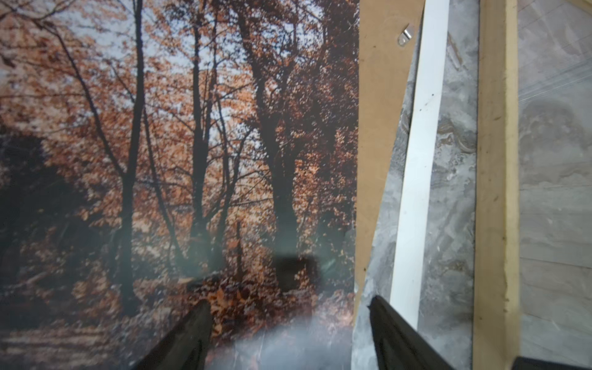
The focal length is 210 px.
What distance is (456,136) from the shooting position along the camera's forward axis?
0.569 feet

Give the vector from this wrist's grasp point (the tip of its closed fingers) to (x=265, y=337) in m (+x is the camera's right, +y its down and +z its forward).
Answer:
(-0.013, 0.027, 0.023)

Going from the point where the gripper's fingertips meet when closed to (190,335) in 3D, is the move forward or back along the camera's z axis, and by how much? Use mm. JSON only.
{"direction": "back", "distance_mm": 20}

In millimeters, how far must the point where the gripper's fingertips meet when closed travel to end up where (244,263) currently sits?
36

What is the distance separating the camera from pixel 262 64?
13.1cm

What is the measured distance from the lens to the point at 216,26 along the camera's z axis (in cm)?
12.6

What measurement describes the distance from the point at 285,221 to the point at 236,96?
76 millimetres

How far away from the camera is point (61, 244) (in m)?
0.10

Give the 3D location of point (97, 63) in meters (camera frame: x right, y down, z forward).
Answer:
(-0.100, -0.062, 0.108)

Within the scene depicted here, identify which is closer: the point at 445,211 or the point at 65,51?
the point at 65,51

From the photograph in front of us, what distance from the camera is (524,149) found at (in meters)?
0.19

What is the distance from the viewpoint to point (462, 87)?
0.591ft

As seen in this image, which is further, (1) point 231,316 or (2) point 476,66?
(2) point 476,66

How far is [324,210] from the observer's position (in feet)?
0.43

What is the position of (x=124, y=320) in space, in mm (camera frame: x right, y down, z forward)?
(-83, 60, 103)

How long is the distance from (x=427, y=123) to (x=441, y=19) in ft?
0.30

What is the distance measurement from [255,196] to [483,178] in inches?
7.26

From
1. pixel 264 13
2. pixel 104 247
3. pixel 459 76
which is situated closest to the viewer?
pixel 104 247

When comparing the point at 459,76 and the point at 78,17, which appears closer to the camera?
the point at 78,17

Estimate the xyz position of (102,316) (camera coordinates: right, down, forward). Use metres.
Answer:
(-0.091, 0.057, 0.101)

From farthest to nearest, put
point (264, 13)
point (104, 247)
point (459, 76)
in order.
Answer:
point (459, 76), point (264, 13), point (104, 247)

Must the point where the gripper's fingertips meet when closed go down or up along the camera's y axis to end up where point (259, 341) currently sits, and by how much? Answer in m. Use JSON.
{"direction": "down", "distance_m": 0.028}

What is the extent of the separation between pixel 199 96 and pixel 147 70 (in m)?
0.03

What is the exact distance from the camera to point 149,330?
10.5 centimetres

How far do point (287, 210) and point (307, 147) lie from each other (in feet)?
0.13

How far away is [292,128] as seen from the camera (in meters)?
0.13

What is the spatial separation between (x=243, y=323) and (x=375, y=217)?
10.3cm
